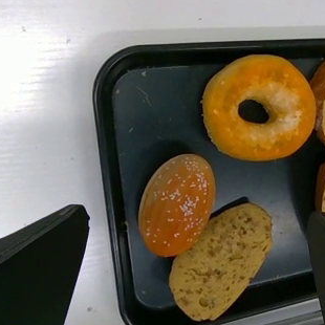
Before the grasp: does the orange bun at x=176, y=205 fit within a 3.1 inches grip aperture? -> Yes.
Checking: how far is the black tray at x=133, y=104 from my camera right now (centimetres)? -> 32.2 centimetres.
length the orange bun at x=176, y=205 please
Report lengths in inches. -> 3.3 inches.
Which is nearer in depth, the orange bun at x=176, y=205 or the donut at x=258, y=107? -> The orange bun.
